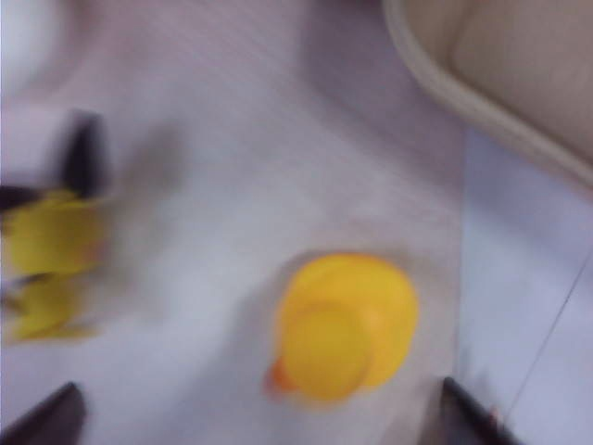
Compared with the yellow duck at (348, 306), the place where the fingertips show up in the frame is lower.
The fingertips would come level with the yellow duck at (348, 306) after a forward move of 3.8cm.
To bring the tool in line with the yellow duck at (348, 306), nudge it right.
